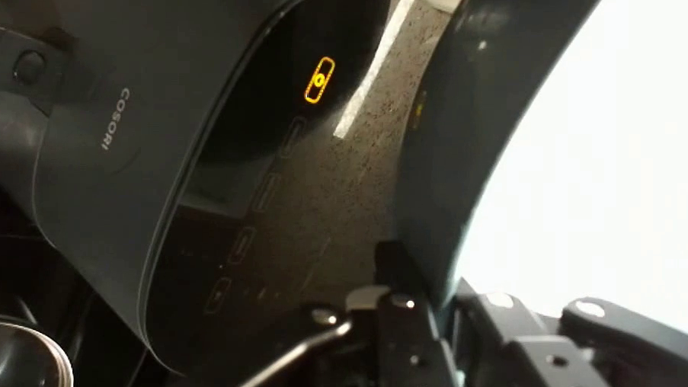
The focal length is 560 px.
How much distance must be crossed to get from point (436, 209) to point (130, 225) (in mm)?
195

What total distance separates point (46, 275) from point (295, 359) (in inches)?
18.56

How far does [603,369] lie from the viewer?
117 millimetres

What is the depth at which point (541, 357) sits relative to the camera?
0.331 feet

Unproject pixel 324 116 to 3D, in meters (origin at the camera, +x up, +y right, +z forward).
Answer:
(0.041, -0.011, 0.304)

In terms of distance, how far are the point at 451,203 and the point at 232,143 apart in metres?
0.161

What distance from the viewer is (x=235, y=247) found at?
0.983 feet

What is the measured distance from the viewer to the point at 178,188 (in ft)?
0.861

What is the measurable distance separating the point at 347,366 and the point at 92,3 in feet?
0.967

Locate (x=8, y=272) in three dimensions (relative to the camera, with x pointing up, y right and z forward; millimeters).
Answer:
(-68, -290, 465)

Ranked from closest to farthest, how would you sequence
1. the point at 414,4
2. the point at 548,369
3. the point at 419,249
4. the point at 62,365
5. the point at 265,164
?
the point at 548,369 → the point at 419,249 → the point at 265,164 → the point at 414,4 → the point at 62,365

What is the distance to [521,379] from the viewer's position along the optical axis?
0.332 ft

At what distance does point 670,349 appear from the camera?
11.2 centimetres

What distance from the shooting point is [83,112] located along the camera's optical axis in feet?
1.031

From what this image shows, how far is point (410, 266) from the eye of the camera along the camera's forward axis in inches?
5.82

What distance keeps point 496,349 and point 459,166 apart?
41mm

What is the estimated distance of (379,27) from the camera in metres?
0.304

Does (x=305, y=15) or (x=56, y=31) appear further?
(x=56, y=31)

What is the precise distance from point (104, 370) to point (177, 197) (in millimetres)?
335

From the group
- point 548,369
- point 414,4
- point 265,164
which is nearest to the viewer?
point 548,369

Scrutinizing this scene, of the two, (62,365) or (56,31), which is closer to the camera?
(56,31)

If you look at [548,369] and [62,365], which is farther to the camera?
[62,365]

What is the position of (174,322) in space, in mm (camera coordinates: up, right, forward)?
(-69, -91, 292)
